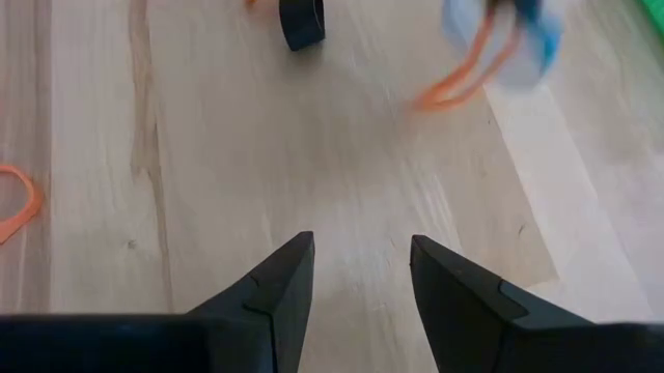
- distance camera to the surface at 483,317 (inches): 2.5
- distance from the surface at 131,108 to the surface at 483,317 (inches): 7.1
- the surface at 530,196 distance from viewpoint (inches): 7.4
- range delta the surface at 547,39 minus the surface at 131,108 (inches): 2.3
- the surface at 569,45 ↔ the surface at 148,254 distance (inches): 11.3
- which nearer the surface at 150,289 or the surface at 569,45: surface at 150,289
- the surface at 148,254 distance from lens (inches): 5.9
